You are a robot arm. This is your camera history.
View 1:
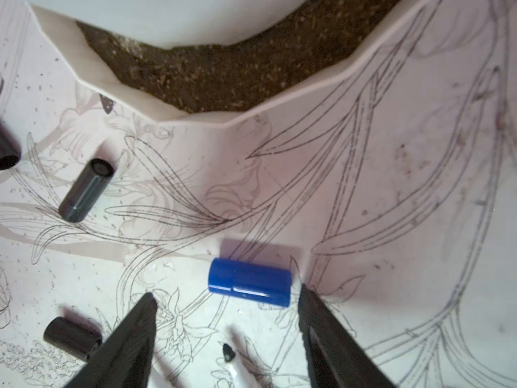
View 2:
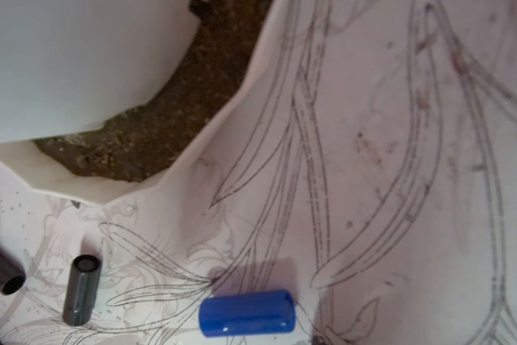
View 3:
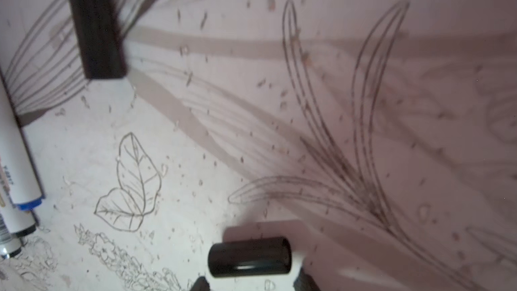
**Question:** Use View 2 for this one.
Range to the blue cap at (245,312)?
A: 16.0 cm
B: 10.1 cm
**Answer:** B

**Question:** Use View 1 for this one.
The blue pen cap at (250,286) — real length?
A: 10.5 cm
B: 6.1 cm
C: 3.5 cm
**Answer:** C

